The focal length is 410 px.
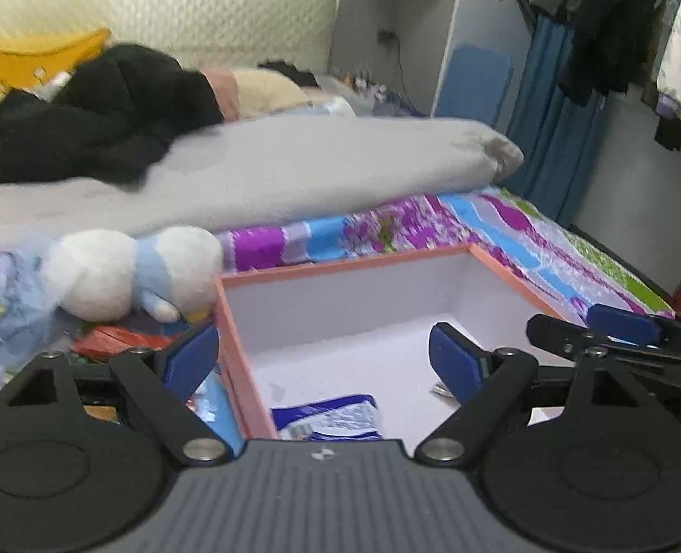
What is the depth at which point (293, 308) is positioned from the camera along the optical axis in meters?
0.45

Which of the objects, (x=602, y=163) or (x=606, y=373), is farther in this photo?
(x=602, y=163)

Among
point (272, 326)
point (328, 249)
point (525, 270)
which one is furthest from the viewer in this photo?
point (525, 270)

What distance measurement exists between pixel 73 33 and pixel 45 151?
1.16 metres

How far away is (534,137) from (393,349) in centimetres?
228.0

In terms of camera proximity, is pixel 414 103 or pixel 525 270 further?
pixel 414 103

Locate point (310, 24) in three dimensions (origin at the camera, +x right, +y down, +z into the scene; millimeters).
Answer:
(-144, -1249, 1744)

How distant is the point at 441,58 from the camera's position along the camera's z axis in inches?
70.19

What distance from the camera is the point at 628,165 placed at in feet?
6.08

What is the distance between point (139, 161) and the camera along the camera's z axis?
661 mm

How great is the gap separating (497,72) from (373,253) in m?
1.40

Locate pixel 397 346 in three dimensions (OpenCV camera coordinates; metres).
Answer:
(0.073, 0.090, 0.513)

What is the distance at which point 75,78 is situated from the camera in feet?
2.22

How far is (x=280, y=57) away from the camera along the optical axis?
1.76 metres

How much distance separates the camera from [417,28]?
6.063ft

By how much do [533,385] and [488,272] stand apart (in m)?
0.43

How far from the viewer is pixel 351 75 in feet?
6.70

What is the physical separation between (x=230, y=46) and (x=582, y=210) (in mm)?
2220

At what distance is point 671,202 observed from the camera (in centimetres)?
165.7

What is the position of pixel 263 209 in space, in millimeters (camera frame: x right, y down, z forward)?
(-123, -106, 630)

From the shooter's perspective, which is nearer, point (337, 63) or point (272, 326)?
point (272, 326)

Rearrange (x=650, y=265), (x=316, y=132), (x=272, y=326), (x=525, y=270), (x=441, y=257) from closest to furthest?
(x=272, y=326), (x=441, y=257), (x=525, y=270), (x=316, y=132), (x=650, y=265)

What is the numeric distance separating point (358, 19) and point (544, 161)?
54.35 inches
